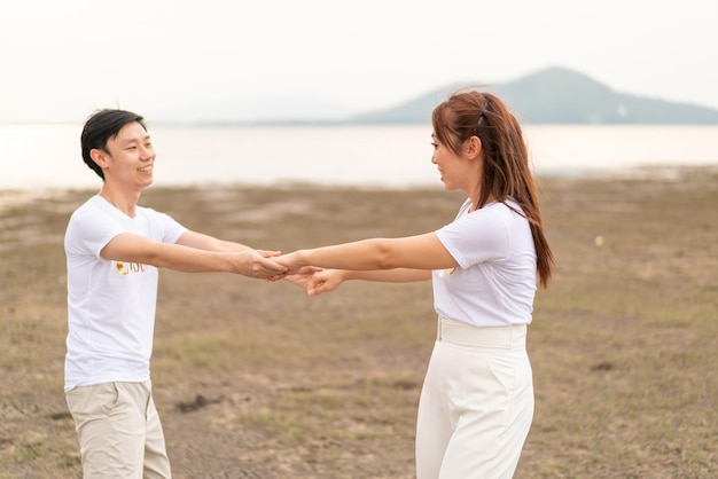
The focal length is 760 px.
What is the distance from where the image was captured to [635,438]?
6.58m

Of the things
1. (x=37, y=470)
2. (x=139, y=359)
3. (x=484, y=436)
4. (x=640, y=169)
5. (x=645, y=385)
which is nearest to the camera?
(x=484, y=436)

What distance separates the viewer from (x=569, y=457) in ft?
20.5

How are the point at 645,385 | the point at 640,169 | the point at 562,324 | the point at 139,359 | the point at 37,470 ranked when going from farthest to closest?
the point at 640,169
the point at 562,324
the point at 645,385
the point at 37,470
the point at 139,359

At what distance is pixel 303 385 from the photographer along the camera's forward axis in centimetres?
821

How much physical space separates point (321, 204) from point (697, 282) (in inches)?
769

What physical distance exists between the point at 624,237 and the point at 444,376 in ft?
57.4

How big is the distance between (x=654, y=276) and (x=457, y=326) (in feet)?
39.0

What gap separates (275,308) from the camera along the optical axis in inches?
469

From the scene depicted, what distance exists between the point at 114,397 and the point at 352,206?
88.4ft

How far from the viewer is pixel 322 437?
675 centimetres

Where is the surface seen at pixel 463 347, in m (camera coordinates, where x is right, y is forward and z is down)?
(0.43, 3.11, 0.44)

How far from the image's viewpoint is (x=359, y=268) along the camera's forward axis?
3264mm

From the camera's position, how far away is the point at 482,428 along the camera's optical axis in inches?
119

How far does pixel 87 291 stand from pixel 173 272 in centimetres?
1096

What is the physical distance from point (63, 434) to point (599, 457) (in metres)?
4.54

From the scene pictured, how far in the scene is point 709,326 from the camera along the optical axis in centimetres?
1027

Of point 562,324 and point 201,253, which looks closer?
point 201,253

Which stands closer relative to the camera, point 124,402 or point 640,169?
point 124,402

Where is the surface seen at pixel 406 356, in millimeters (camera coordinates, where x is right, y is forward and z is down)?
(585, 9344, 1444)

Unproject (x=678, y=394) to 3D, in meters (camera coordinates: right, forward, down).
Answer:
(3.20, 7.61, 1.55)

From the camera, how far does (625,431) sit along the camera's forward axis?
266 inches
